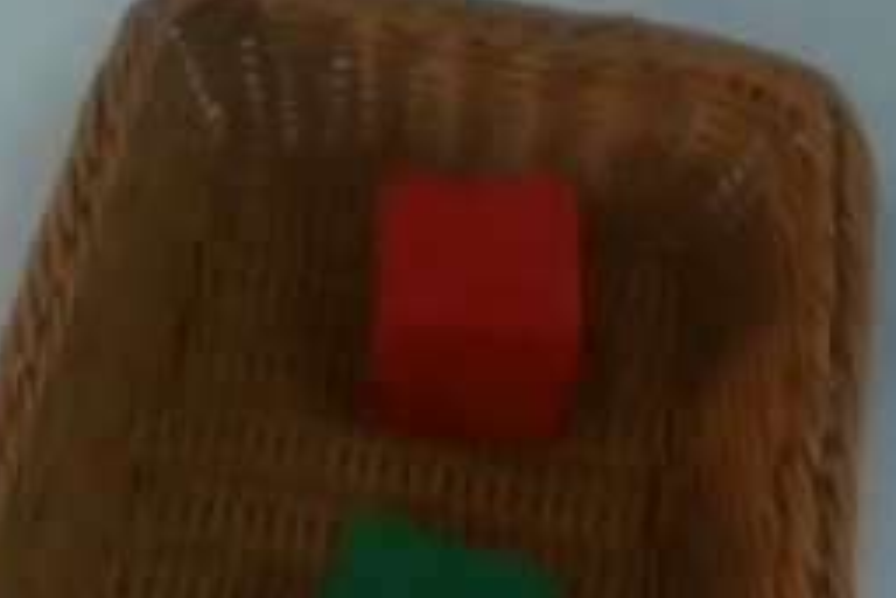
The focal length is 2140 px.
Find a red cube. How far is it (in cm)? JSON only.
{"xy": [474, 330], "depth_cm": 50.9}
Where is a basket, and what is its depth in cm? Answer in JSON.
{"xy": [173, 452], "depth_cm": 54.4}
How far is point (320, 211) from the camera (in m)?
0.594
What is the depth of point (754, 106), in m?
0.555
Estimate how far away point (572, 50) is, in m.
0.564
